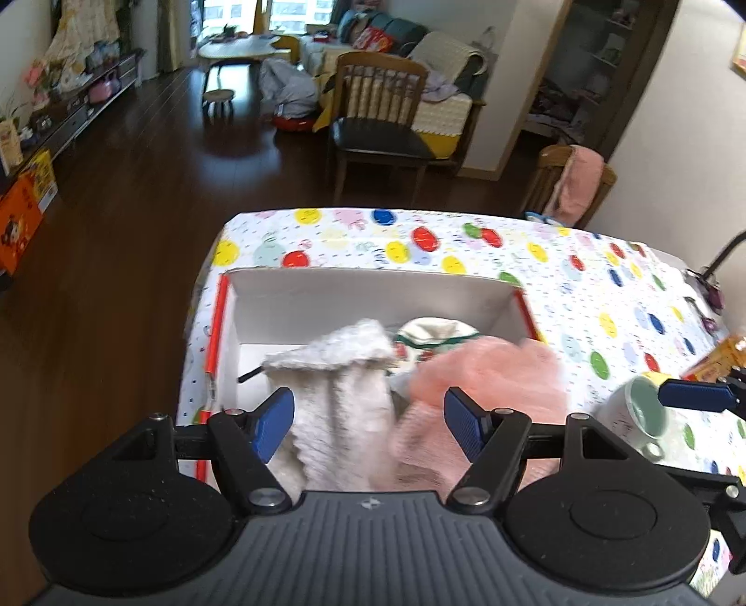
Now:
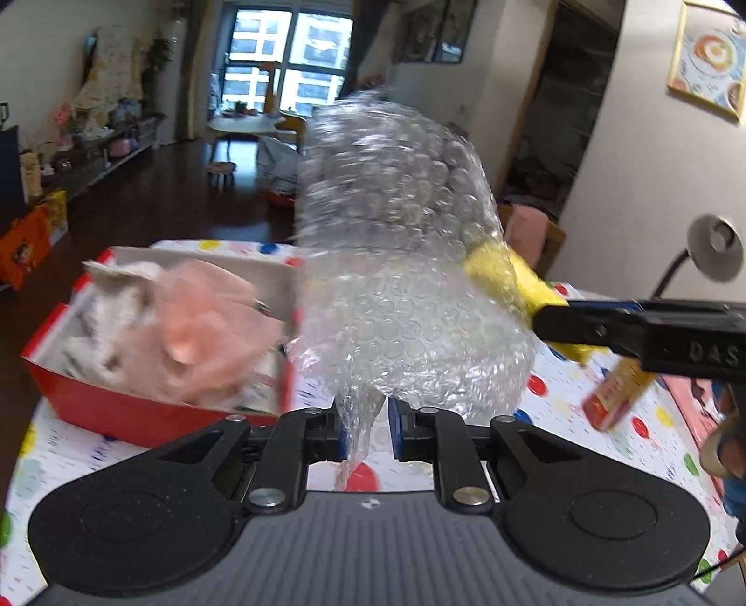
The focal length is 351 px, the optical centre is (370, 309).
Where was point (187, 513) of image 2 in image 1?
on the gripper
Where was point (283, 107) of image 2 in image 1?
[272, 26]
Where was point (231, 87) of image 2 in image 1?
[211, 13]
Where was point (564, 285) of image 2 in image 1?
[639, 245]
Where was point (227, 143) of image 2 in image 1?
[218, 69]
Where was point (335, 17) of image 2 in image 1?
out of view
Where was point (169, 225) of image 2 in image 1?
[170, 165]
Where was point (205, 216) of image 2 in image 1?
[209, 149]
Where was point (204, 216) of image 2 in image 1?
[208, 150]
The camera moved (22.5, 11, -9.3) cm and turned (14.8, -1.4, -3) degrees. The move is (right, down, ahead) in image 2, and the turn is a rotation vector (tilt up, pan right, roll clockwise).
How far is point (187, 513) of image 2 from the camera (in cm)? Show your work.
Same point in image 1: it moves with the camera, so can't triangulate
Depth by eye ~ 4.7 cm
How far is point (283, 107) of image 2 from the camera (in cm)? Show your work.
Same point in image 1: (272, 26)
Lens distortion: too large to triangulate
Depth by eye ~ 426.5 cm
